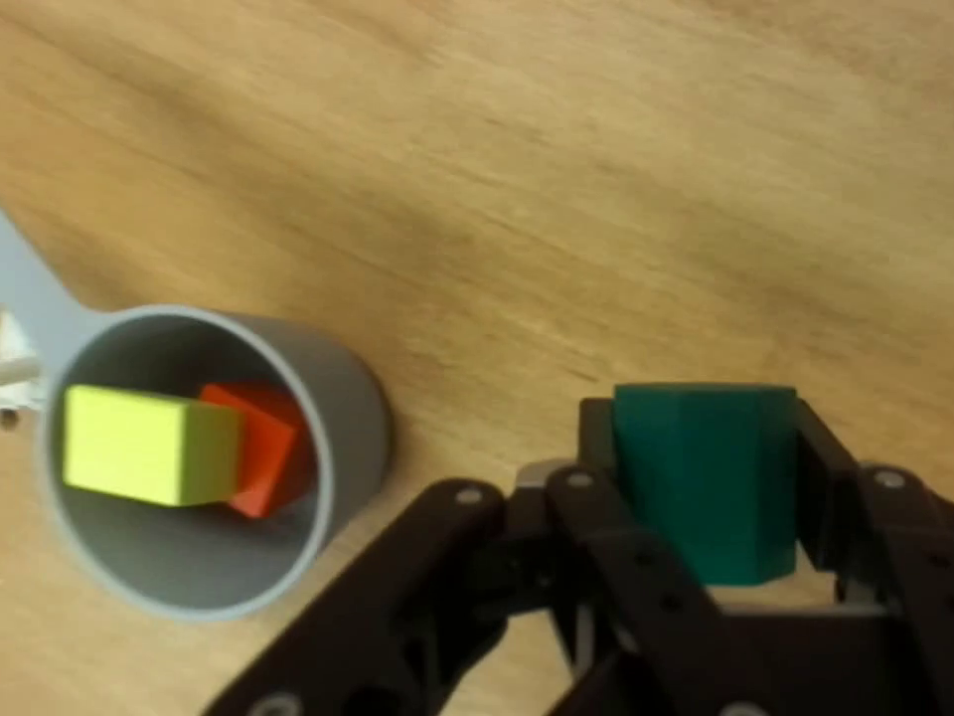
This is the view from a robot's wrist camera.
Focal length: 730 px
The breadth of the yellow-green block at 151,444 is about 2.9 cm.
